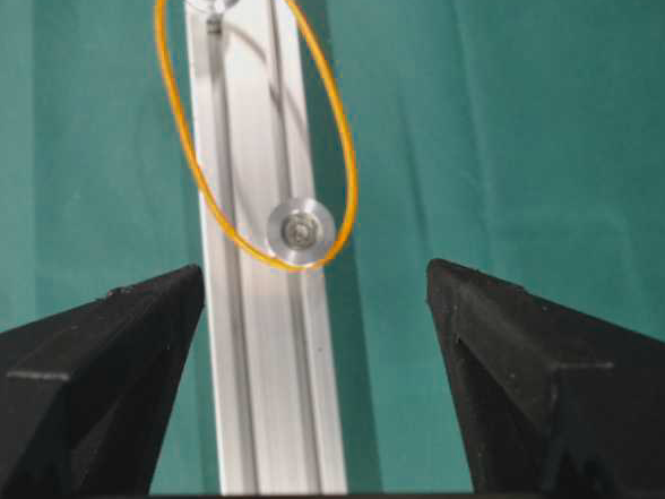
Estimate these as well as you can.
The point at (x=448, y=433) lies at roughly 380 millimetres from the camera.
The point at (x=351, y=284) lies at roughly 388 millimetres from the camera.
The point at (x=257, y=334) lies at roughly 350 millimetres from the camera.
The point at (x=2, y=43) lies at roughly 394 millimetres from the camera.
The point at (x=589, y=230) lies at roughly 413 millimetres from the camera.
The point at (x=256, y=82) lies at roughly 380 millimetres from the camera.
